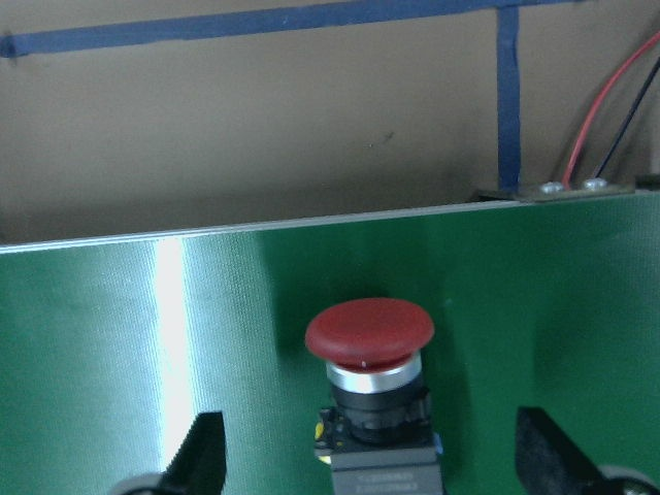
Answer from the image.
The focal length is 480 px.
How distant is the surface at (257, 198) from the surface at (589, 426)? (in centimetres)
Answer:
17 centimetres
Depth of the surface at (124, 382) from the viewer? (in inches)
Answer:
7 inches
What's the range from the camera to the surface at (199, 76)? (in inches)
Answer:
9 inches
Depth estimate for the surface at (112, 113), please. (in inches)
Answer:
9 inches
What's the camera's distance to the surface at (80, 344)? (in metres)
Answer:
0.18 metres
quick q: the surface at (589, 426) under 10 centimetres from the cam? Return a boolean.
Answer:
false
